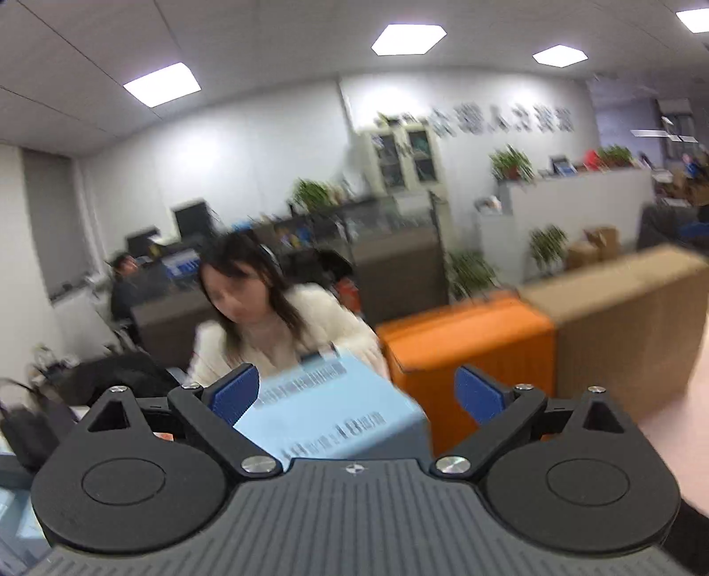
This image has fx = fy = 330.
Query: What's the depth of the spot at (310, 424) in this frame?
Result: Approximately 26.2 centimeters
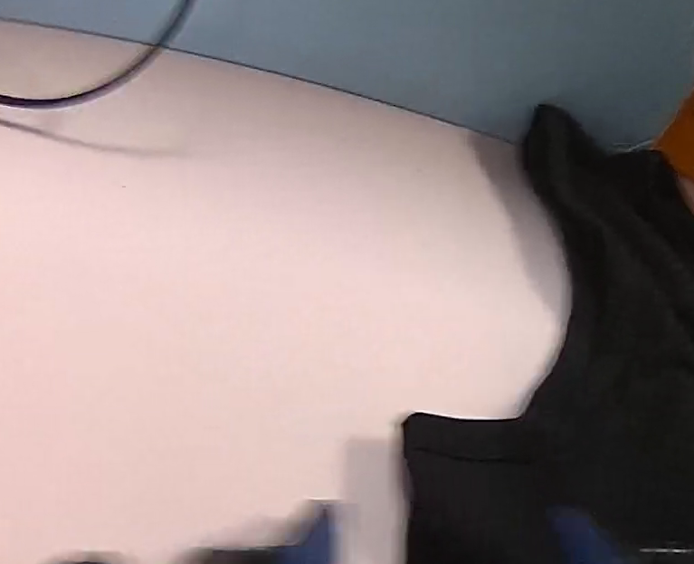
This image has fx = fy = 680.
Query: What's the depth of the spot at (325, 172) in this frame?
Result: Approximately 27.4 centimeters
